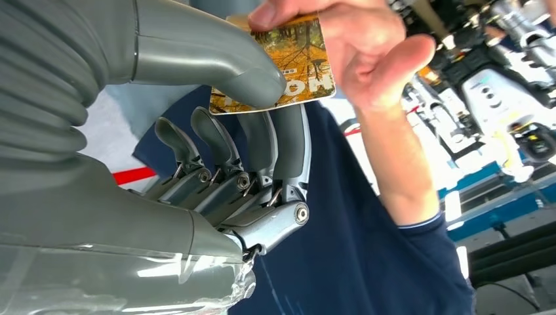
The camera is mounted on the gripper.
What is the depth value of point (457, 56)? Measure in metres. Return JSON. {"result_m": 1.78}
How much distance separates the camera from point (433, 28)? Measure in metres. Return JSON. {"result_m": 1.90}
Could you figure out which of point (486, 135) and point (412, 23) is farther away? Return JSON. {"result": "point (412, 23)"}
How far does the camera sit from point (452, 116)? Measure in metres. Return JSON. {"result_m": 1.89}
